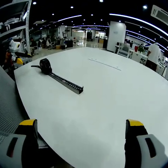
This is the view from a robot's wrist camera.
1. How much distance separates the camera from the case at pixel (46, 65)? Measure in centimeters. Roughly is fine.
37 centimetres.
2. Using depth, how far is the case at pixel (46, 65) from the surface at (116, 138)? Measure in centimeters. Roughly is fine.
46 centimetres.
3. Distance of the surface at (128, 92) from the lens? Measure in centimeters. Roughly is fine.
32 centimetres.
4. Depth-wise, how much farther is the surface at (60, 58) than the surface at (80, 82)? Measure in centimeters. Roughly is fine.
28 centimetres.
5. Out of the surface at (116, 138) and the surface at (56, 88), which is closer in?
The surface at (116, 138).
